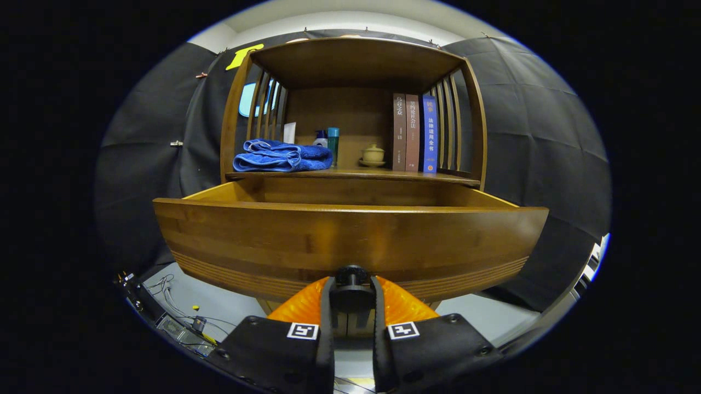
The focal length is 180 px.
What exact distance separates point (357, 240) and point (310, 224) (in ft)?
0.131

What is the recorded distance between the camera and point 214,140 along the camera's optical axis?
83.2 centimetres

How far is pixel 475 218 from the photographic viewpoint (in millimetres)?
139

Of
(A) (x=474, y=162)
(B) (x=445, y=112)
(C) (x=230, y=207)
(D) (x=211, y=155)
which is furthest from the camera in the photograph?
(D) (x=211, y=155)

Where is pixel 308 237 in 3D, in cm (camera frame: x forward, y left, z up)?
(13.9, 3.7, -3.0)

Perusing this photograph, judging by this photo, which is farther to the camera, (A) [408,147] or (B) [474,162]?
(A) [408,147]

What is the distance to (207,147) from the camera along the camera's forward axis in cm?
83.4

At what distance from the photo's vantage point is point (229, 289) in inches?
6.07

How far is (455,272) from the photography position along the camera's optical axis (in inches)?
6.09

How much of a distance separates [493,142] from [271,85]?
1023 mm

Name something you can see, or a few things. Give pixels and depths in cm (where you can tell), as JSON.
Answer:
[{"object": "box", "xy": [181, 325]}, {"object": "teal bottle", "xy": [333, 143], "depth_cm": 54.4}, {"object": "dark round knob", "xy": [351, 275], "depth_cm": 13.5}, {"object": "saucer", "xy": [373, 164], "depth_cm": 54.8}, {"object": "folded blue towel", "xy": [282, 155], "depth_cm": 31.2}]

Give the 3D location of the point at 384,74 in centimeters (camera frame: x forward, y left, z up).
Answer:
(42.2, -9.6, 48.1)

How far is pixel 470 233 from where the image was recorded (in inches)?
5.64

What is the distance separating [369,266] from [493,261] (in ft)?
0.507

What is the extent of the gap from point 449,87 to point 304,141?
553 millimetres

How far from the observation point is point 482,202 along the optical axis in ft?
0.866

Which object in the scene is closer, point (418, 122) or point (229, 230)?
point (229, 230)

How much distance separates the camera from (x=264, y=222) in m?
0.134
